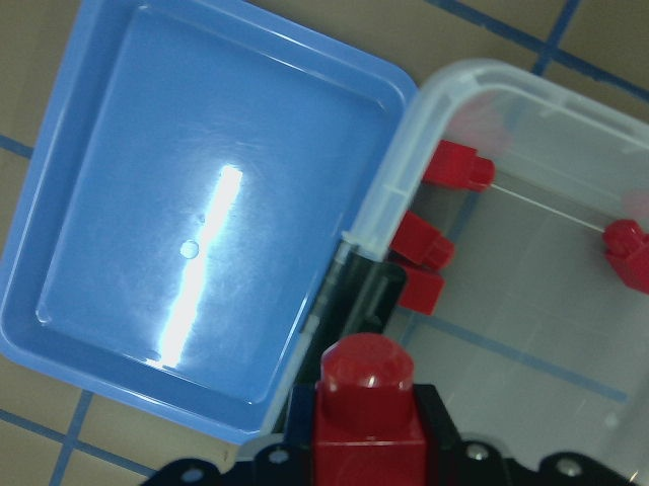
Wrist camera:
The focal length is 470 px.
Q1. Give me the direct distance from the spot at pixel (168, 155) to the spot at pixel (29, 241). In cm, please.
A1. About 13.0 cm

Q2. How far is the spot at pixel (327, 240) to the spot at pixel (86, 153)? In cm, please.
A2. About 21.0 cm

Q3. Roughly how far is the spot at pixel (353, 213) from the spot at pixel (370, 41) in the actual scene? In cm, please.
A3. About 13.6 cm

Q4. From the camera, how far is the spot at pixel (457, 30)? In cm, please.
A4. About 36.6 cm

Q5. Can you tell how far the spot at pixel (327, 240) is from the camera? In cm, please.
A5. About 39.6 cm

